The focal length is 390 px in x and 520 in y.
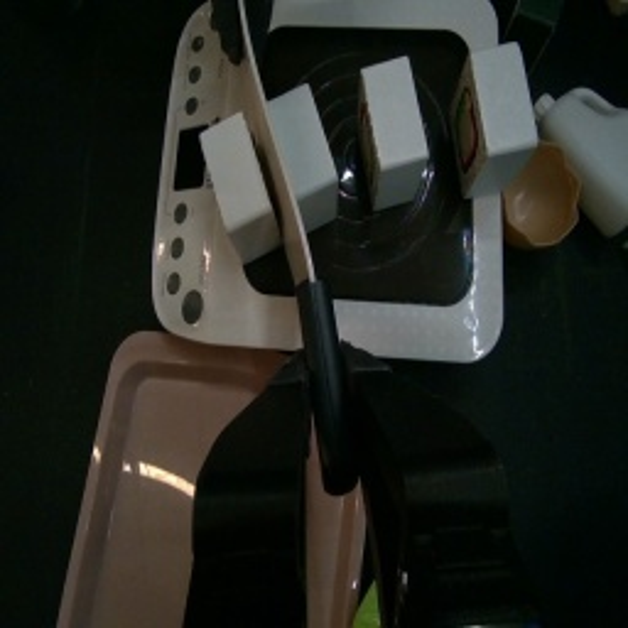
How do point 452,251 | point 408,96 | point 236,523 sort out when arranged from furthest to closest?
point 452,251 → point 408,96 → point 236,523

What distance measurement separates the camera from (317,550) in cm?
19.9

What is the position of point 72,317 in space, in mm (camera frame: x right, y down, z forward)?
(-148, 3, 231)

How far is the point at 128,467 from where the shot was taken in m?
0.216

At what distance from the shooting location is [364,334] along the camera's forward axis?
0.184 meters

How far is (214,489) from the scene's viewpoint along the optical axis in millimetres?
72

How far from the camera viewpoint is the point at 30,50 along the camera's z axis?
10.26 inches

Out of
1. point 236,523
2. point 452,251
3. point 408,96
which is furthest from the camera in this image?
point 452,251

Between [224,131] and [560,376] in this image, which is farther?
[560,376]

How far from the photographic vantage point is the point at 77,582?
0.657ft

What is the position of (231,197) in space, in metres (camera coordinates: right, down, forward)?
(-0.035, -0.036, 0.162)

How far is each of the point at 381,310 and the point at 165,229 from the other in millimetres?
121

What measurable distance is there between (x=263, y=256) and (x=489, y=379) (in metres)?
0.132

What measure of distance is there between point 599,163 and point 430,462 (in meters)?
0.192

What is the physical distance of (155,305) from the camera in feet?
0.670

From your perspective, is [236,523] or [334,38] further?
[334,38]

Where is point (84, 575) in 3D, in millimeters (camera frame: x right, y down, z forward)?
(-123, 105, 203)

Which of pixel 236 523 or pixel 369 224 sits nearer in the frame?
pixel 236 523

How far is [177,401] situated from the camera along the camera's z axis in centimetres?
21.9

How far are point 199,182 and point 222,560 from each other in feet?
0.559

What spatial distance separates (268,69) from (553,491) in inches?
8.99

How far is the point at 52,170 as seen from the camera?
0.809ft

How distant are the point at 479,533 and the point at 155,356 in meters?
0.186
